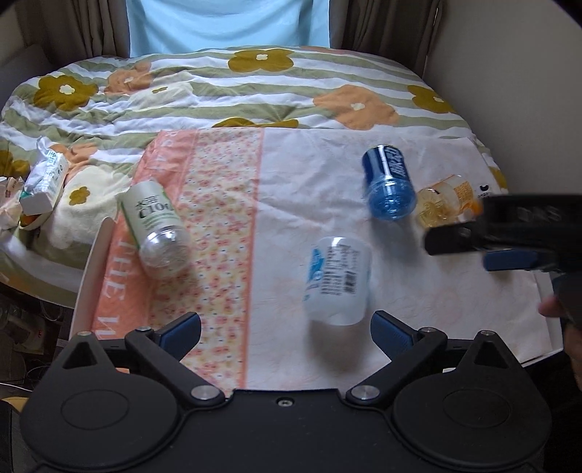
Treated as a south-up map, would the translucent white cup lie to the north of the blue bottle located at (389, 181)?
yes
Taking x to grow rightward, would the offset dx = x_centre - x_object for the blue bottle located at (389, 181) be positive or negative?
negative
If the picture loses rows of pixels from its bottom, does the translucent white cup outlast the blue bottle located at (389, 181)?
no
